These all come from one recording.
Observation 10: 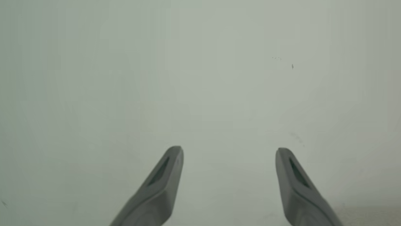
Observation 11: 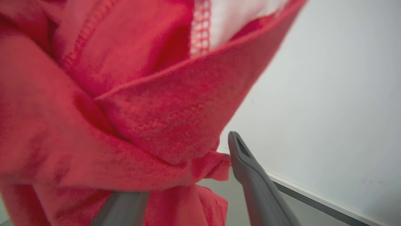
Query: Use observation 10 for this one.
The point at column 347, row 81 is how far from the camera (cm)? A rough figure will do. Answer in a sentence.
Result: The depth at the point at column 347, row 81 is 49 cm.
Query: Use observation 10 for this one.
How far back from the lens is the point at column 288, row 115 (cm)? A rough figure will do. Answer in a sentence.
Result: Measured from the camera, the point at column 288, row 115 is 54 cm away.
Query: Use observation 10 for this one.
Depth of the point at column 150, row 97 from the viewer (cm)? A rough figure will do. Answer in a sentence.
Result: In camera coordinates, the point at column 150, row 97 has a depth of 60 cm.
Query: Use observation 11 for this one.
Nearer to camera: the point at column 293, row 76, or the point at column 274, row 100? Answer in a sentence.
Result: The nearer to the camera, of the point at column 293, row 76 and the point at column 274, row 100, is the point at column 293, row 76.
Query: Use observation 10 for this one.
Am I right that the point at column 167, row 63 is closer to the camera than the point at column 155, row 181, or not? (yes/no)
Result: No.
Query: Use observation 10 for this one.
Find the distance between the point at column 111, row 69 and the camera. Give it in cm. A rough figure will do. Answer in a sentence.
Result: From where the picture was taken, the point at column 111, row 69 is about 61 cm away.
